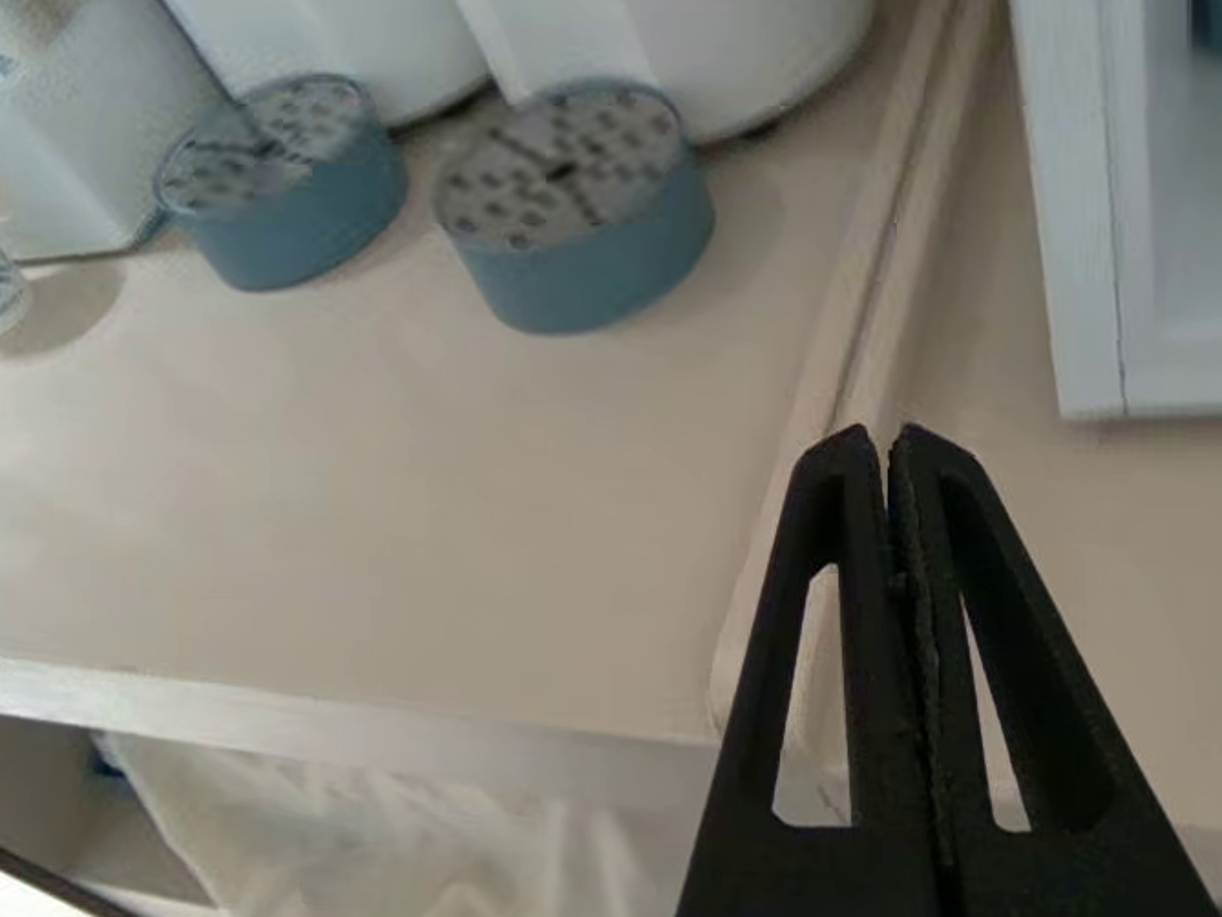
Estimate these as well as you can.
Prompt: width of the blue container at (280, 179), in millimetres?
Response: about 111 millimeters

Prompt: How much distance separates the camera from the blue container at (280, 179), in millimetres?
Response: about 591 millimeters

